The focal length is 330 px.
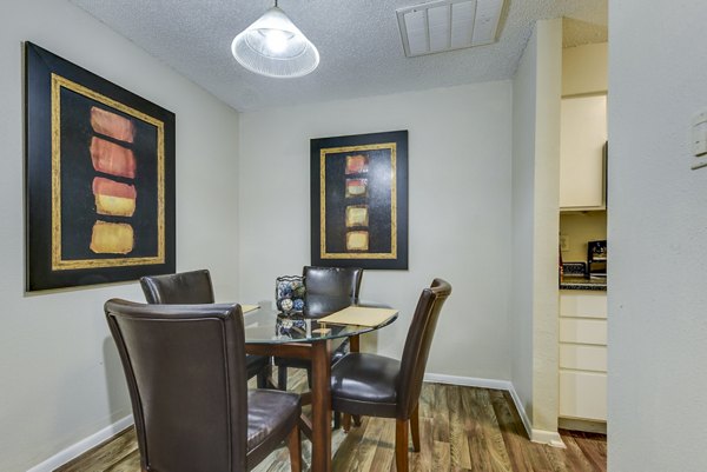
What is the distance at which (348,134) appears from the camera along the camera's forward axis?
3074mm

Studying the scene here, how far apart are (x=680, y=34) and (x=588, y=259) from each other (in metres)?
2.01

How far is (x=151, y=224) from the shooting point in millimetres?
2303

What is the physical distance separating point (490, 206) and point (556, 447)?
5.53ft

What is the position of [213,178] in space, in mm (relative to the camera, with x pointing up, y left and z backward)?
(526, 1272, -3014)

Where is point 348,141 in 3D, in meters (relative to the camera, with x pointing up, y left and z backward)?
(0.86, 0.05, -3.02)

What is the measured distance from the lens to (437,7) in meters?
1.85

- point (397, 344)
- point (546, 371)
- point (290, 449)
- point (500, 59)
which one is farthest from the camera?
point (397, 344)

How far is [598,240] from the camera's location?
2.43m

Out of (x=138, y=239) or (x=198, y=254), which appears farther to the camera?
(x=198, y=254)

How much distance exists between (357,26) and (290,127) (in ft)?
4.58

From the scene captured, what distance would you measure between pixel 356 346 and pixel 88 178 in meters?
1.93

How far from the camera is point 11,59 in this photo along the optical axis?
1570 mm

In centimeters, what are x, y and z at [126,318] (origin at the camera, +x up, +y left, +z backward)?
(-25, 68, -99)

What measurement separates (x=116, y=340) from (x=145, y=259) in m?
1.32

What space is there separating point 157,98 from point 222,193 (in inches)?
37.4

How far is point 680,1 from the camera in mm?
779

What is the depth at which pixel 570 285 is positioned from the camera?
200 centimetres

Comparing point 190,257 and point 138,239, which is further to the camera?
point 190,257

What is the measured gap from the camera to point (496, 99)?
272 cm

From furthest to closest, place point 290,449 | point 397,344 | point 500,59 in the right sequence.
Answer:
1. point 397,344
2. point 500,59
3. point 290,449

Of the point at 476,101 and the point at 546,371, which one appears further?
the point at 476,101

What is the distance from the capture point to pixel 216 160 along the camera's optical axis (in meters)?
3.05
